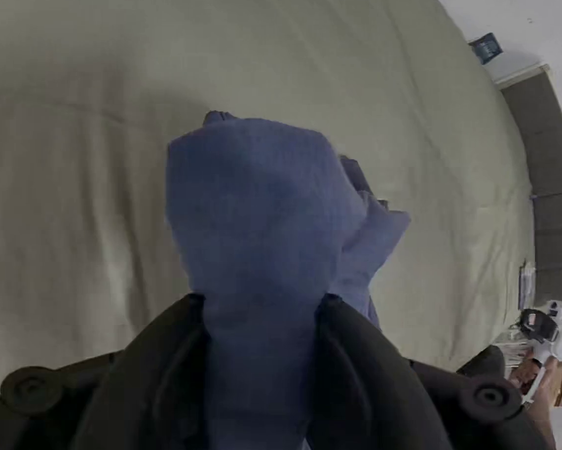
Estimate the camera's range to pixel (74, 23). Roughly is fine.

116 mm

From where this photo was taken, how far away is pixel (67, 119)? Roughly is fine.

121 mm

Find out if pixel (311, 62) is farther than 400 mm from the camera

Nope

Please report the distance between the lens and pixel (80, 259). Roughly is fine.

126 mm

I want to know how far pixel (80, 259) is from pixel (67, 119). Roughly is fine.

80 mm

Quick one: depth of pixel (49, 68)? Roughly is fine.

111 mm

